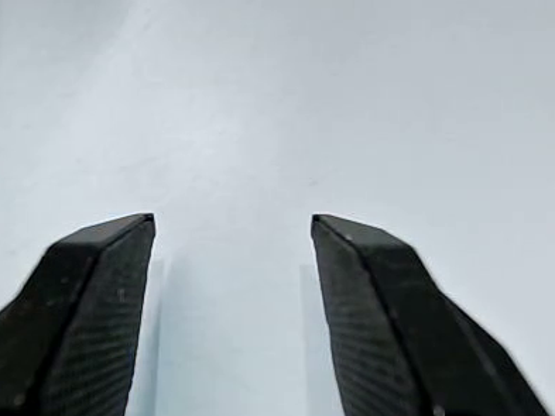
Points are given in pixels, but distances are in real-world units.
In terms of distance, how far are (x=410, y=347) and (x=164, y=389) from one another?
0.077 metres

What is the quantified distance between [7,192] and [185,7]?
8.6 centimetres

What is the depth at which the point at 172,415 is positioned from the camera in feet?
0.363

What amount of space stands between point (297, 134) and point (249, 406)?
3.18 inches

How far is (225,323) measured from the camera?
119 mm

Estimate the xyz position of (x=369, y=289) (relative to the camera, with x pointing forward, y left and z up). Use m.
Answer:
(0.069, -0.014, -0.013)

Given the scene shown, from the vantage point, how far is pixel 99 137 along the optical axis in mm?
130

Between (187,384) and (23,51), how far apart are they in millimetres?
120

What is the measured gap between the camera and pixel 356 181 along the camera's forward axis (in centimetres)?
13.6

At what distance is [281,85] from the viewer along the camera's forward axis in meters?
0.142

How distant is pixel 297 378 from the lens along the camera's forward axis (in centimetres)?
11.7

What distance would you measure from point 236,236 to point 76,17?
0.096m

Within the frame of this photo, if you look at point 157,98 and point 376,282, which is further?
point 157,98

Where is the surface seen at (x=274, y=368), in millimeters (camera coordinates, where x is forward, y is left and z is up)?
(117, 1, -43)

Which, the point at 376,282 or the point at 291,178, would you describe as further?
the point at 291,178

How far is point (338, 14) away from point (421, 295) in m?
0.117

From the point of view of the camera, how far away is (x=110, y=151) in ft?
0.426

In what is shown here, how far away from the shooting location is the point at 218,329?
0.388ft

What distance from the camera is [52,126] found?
0.130 m

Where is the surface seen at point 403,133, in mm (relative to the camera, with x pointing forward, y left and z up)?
(142, -40, 24)
